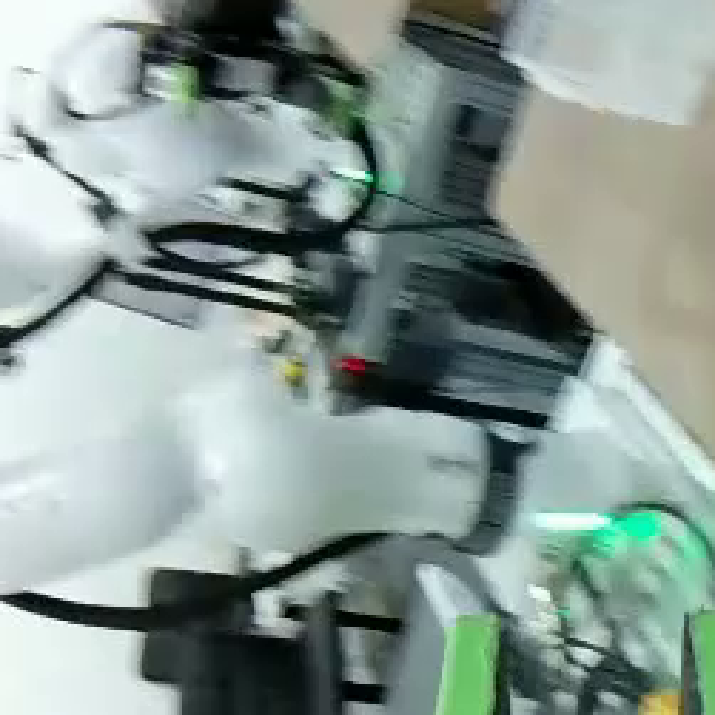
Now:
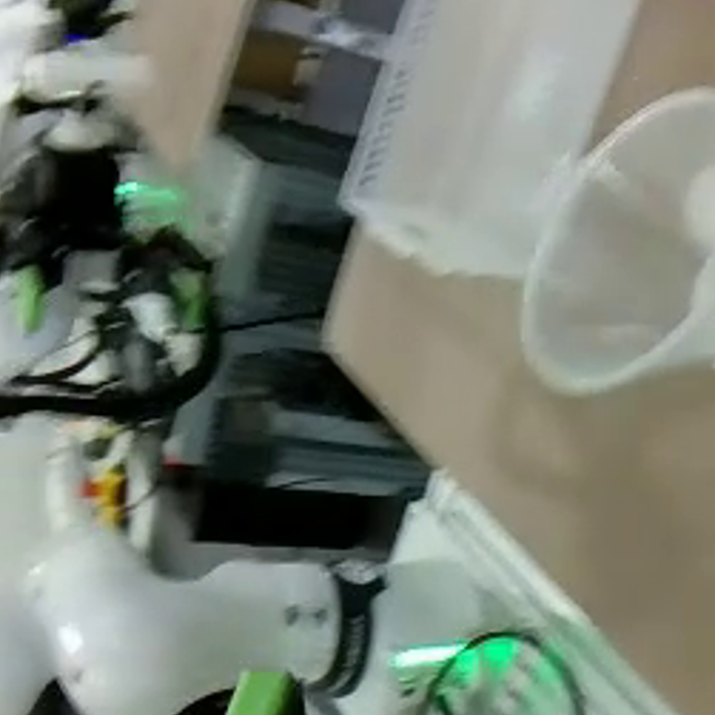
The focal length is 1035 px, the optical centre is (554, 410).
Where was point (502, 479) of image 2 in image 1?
[652, 326]
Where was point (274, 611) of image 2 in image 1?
[420, 454]
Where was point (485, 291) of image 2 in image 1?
[646, 147]
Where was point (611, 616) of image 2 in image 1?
out of view
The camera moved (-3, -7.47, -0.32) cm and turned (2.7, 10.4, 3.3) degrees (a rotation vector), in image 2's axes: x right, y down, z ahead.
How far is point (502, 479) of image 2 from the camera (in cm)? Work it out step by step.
In image 1: (652, 326)
Lens distortion: small
Without the rotation = (652, 326) rotated by (-2.7, -10.4, -3.3) degrees = (460, 375)
Parallax in y = 375 − 479 = -104 px
Pixels from centre = 375 − 410 = -35 px
Depth = (focal length × move down − pixels from centre × move ahead) ÷ parallax = (1035 × (-7.47) − (-35) × (-0.32)) ÷ (-104) = (-7731.45 − 11.2) ÷ (-104) = -7742.65 ÷ (-104) = 74.4 cm
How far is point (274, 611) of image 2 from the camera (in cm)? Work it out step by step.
In image 1: (420, 454)
Lens distortion: too large to triangulate
Depth ≈ 84.1 cm
